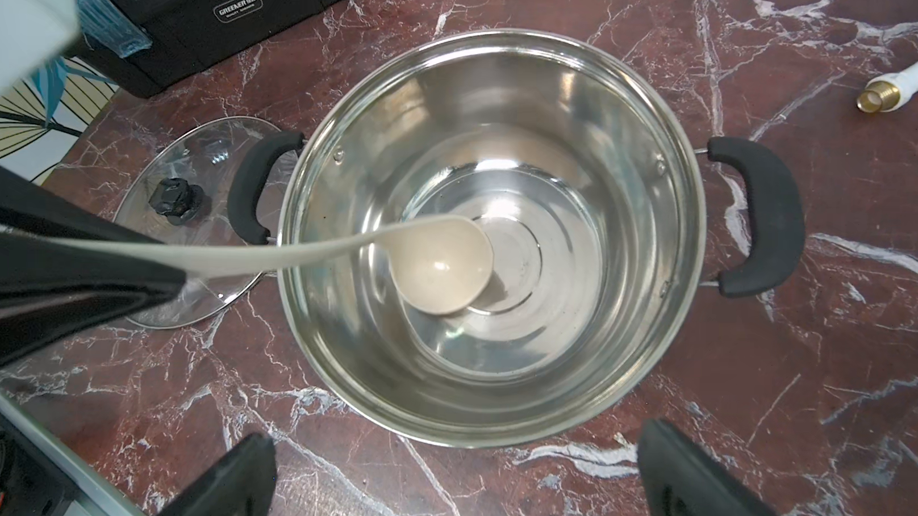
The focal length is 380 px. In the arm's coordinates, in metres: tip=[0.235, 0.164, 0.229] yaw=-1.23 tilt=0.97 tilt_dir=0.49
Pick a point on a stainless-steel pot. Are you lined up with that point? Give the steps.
Stainless-steel pot: pixel (644, 239)
Going straight down, the gripper lands at: (498, 440)
Offset right in the image ≈ 0.092 m
Offset up in the image ≈ 0.103 m
Image right, in the arm's axes = (cos(yaw), sin(yaw)) = (cos(-1.23), sin(-1.23)) = (0.334, -0.942)
Image up, in the arm's axes = (-sin(yaw), cos(yaw)) = (0.942, 0.334)
Move = offset right × image right + offset up × image up = 0.092 × (0.334, -0.942) + 0.103 × (0.942, 0.334) = (0.128, -0.052) m
Goal = tip + move = (0.235, 0.164) + (0.128, -0.052) = (0.363, 0.112) m
Length of the move = √(0.128² + (-0.052)²) = 0.138 m
Lined up (within 0.02 m)? 0.138 ≥ 0.02, so no
